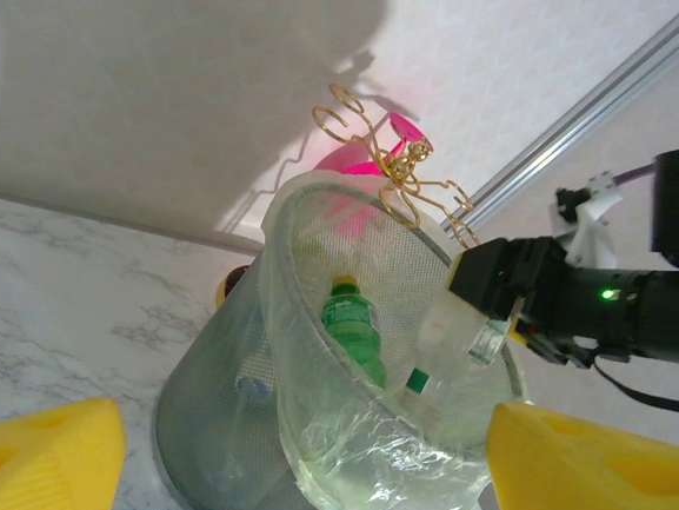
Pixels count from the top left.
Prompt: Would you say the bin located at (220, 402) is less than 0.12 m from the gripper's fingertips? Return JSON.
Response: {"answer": false}

